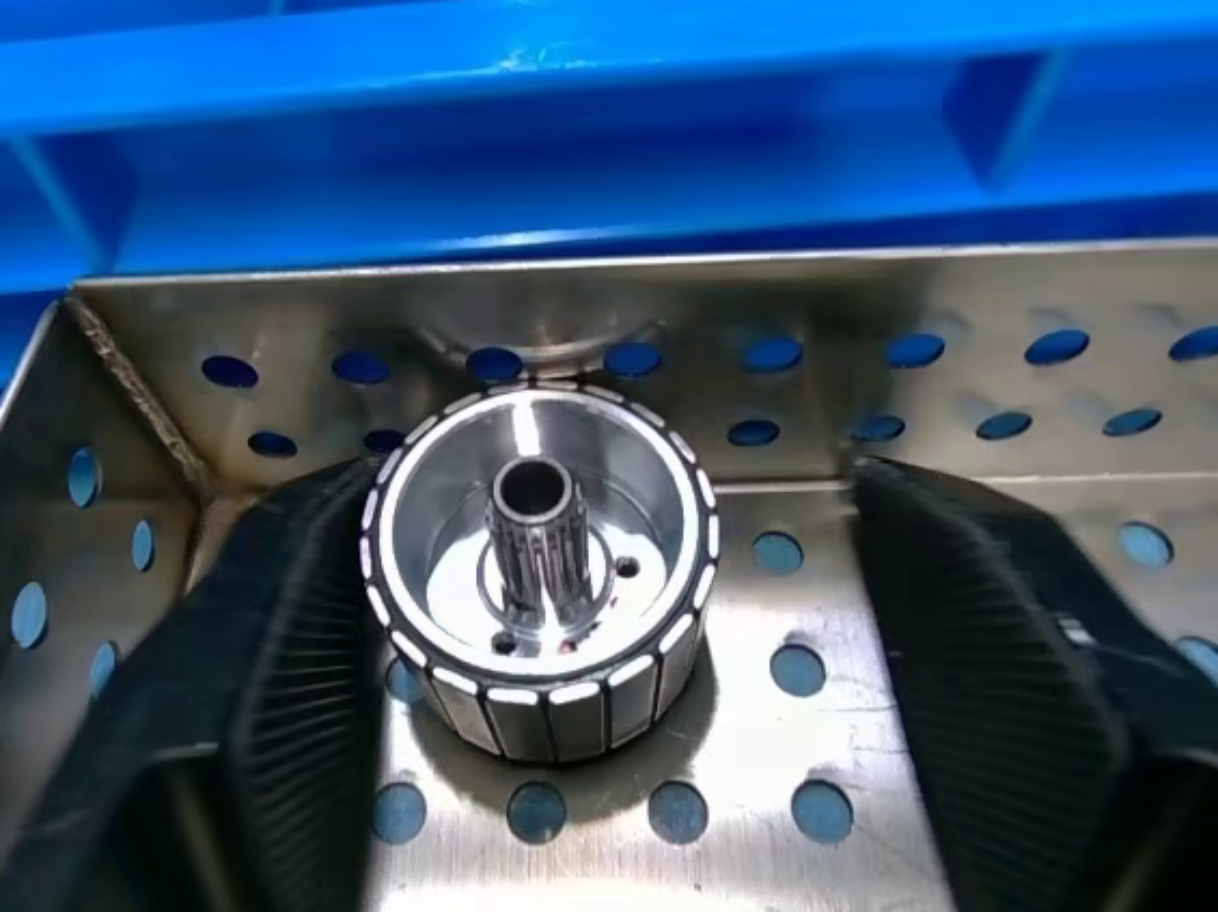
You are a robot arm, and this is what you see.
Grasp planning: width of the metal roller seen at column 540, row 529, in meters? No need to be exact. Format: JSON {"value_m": 0.03}
